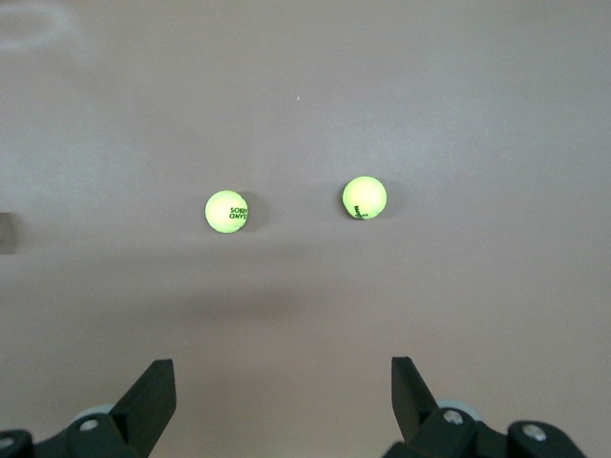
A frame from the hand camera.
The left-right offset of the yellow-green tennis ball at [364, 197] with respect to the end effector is 100 millimetres right.
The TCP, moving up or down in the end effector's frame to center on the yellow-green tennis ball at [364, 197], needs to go 62 millimetres up.
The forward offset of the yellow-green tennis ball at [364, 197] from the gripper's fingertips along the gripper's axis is 407 millimetres.
